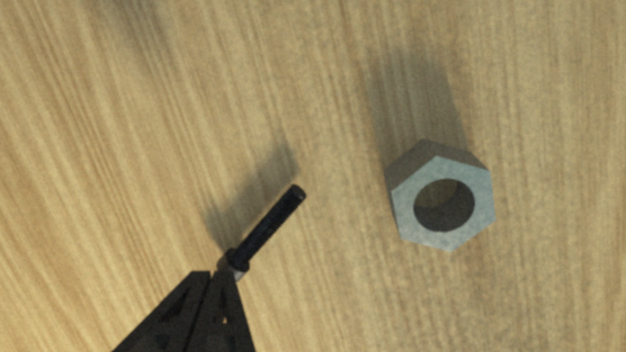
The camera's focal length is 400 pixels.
I need to center on the nut seen at <448, 215>. Shift left or right?
Answer:
Confirmed: right.
How far apart are the jaw tips and the bolt seen at <261, 233>?
Answer:
Close to 2.3 cm.
In this wrist-cam shot, is the surface at <3, 26> on the left or the right side of the fingers?
Answer:
That's left.
